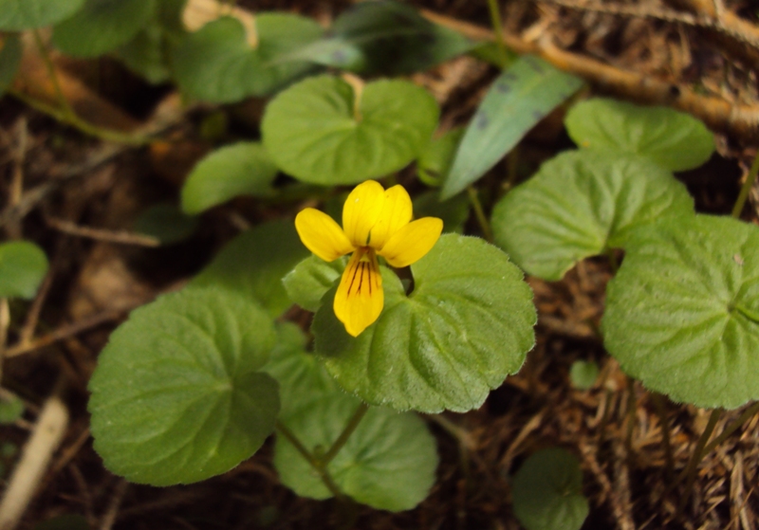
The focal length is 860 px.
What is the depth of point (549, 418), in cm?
13.5
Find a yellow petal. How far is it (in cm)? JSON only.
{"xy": [360, 293], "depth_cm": 9.5}
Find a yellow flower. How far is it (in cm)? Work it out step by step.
Position in the image: (365, 243)
Edges: (337, 317), (394, 186)
Size in the image = √((394 - 337)² + (317 - 186)²) = 143 px
True size ≈ 1.6 cm
Depth = focal length · true size / size in the image = 860 · 1.6 / 143 = 9.6 cm
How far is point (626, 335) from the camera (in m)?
0.104
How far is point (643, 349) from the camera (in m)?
0.103
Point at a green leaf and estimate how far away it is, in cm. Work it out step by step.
Position in the image: (436, 331)
Edges: (336, 378), (529, 289)
Size in the image = √((529 - 336)² + (378 - 289)²) = 213 px
True size ≈ 2.5 cm
Depth = focal length · true size / size in the image = 860 · 2.5 / 213 = 10.1 cm
